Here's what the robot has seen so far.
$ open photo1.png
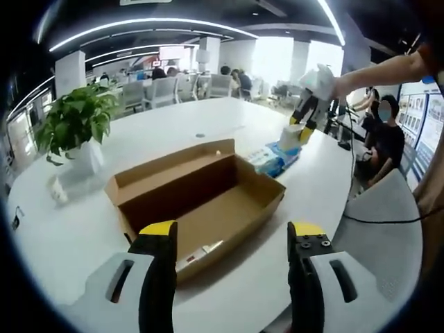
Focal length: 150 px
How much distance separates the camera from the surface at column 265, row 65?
roughly 4.42 metres

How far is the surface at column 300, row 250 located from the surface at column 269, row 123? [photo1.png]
roughly 0.82 metres

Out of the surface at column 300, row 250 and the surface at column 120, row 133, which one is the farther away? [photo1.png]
the surface at column 120, row 133

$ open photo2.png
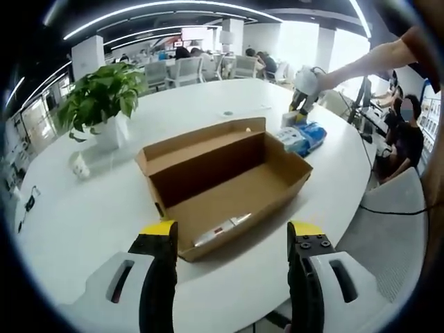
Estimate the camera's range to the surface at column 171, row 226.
roughly 0.10 metres

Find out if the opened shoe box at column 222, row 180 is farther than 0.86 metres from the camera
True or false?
false

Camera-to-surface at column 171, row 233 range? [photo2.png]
roughly 0.09 metres

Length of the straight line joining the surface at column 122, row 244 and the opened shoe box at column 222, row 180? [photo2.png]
roughly 0.28 metres

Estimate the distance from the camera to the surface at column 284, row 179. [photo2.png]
roughly 0.35 metres

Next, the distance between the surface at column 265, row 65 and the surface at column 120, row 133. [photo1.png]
roughly 5.44 metres

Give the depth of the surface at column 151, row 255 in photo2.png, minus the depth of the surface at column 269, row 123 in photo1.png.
-0.75 metres

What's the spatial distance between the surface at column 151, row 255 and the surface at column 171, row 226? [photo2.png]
roughly 0.04 metres

